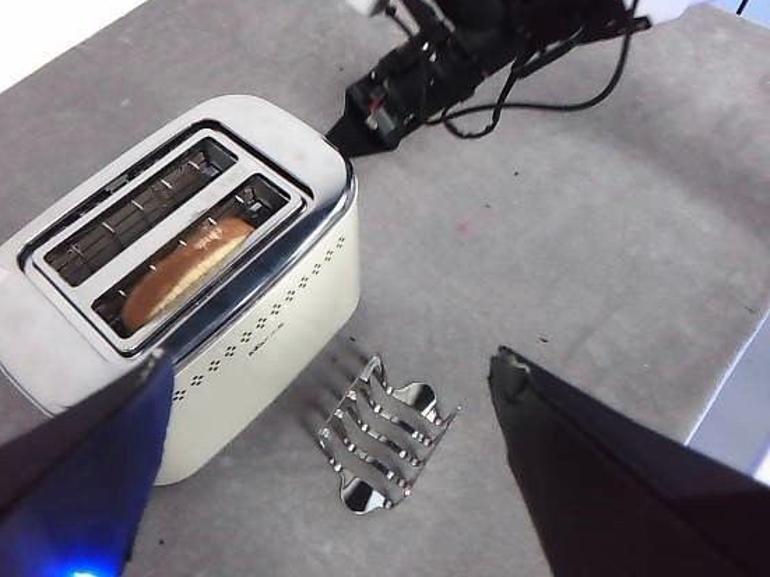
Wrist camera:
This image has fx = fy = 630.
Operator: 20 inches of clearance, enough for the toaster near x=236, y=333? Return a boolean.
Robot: true
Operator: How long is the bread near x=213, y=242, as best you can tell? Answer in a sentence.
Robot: Lengthwise, the bread near x=213, y=242 comes in at around 3.7 inches.
